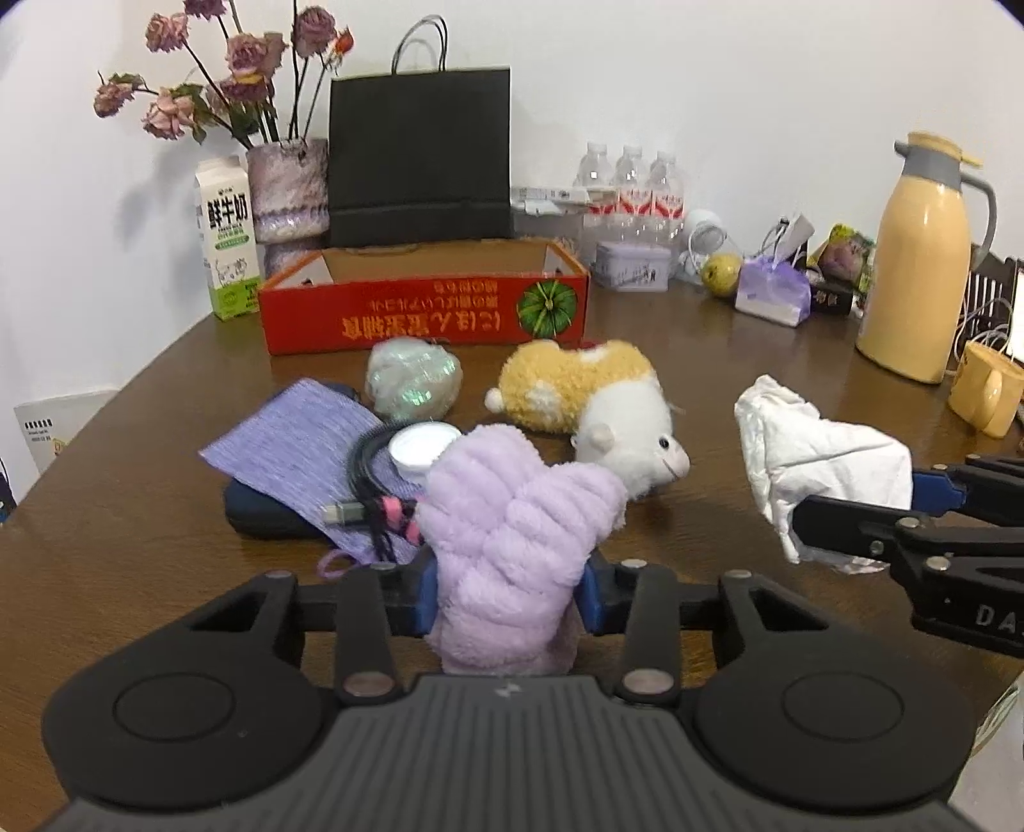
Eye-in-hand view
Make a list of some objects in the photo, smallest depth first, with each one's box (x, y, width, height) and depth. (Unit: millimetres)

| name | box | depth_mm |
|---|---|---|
| blue cloth | [200, 379, 219, 185] | 242 |
| plush toy | [485, 340, 205, 159] | 266 |
| crumpled plastic bag | [365, 337, 98, 83] | 295 |
| red cardboard box | [259, 239, 330, 116] | 439 |
| milk carton | [196, 156, 65, 163] | 528 |
| flower vase | [248, 139, 81, 137] | 545 |
| black paper bag | [328, 68, 185, 179] | 572 |
| plastic water bottle | [574, 142, 39, 124] | 692 |
| plastic water bottle | [640, 151, 44, 99] | 716 |
| plastic water bottle | [607, 145, 43, 98] | 717 |

